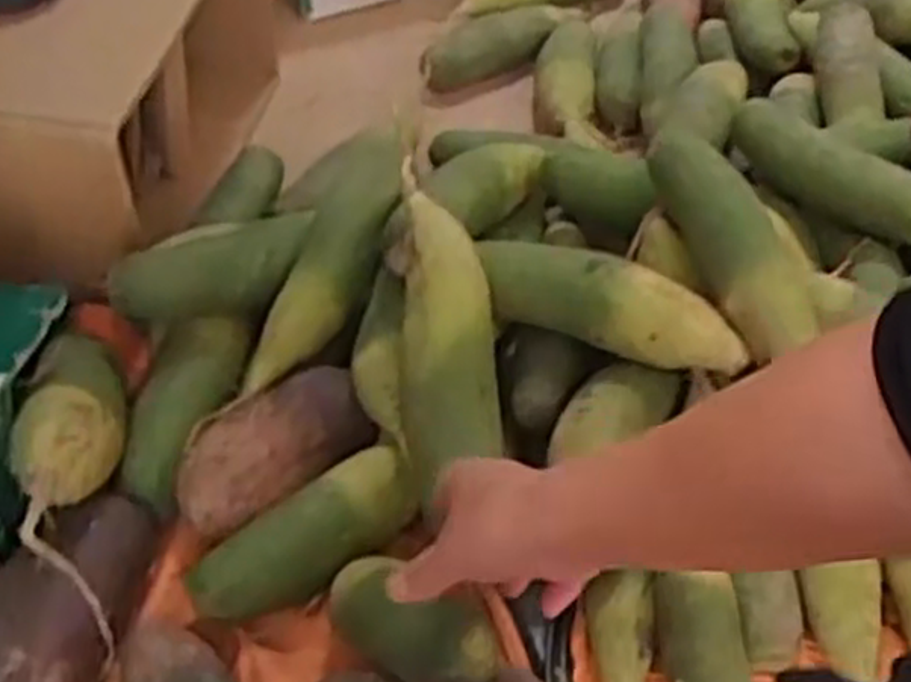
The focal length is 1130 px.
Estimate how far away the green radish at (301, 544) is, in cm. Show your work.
Edges: (198, 616), (409, 473)
Real size ≈ 16.2 cm
Apparent size = √((409 − 198)² + (616 − 473)²) = 255 px
Distance from the camera = focal length × real size / apparent size = 1130 × 16.2 / 255 = 71.8 cm
